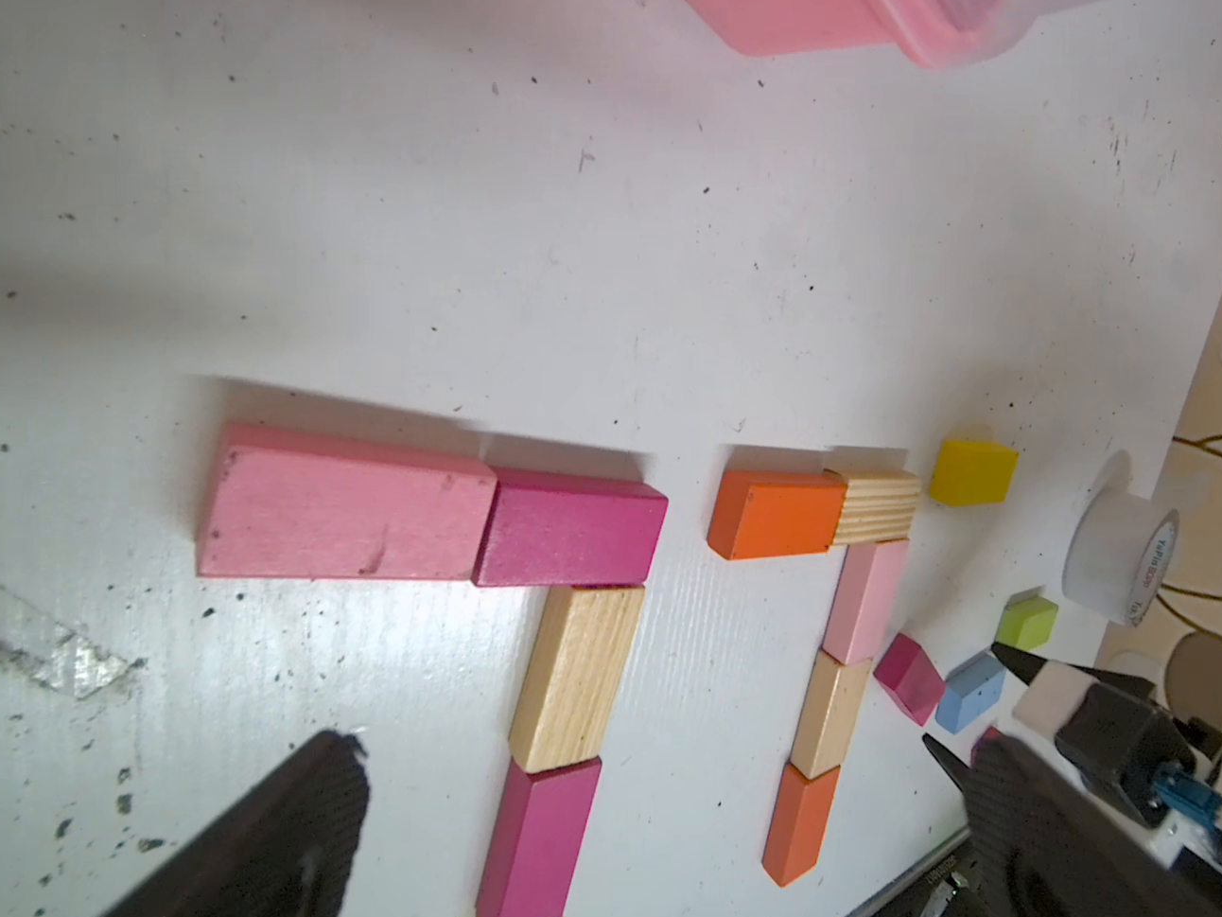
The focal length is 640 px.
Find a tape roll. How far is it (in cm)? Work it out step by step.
Position in the image: (1115, 553)
Edges: (1097, 611), (1142, 499)
Size in pixels = √((1142 - 1097)² + (611 - 499)²) = 121 px
True size ≈ 8.9 cm
Distance from the camera = focal length · true size / size in pixels = 640 · 8.9 / 121 = 47.1 cm
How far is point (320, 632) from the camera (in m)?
0.164
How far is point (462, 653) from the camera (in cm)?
19.2
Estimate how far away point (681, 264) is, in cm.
20.3
